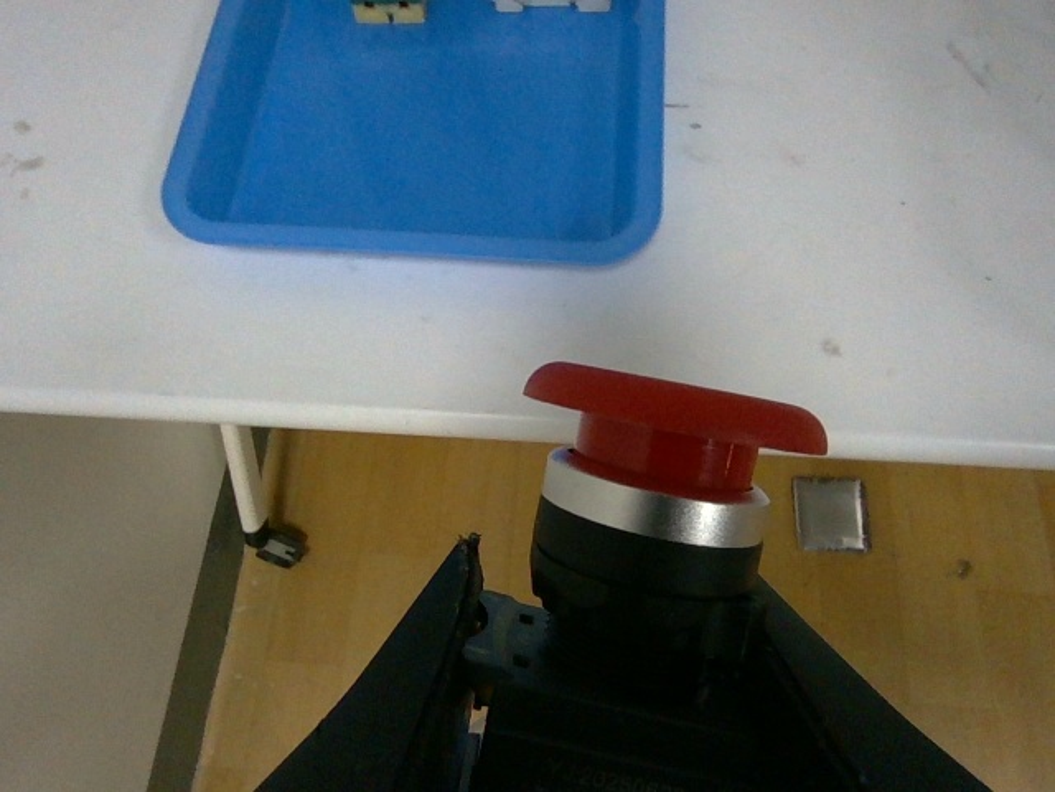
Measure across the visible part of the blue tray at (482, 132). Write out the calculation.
True size ≈ 29.6 cm
Opposite edges: (180, 132), (661, 132)
Size in pixels = 661 - 180 = 481 px
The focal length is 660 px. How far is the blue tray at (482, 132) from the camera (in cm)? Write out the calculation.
Depth = focal length × true size / size in pixels = 660 × 29.6 / 481 = 40.6 cm
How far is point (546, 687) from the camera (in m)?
0.07
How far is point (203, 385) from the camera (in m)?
0.36
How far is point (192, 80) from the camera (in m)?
0.43
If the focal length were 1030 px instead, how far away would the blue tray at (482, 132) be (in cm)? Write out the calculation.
Depth = focal length × true size / size in pixels = 1030 × 29.6 / 481 = 63.4 cm
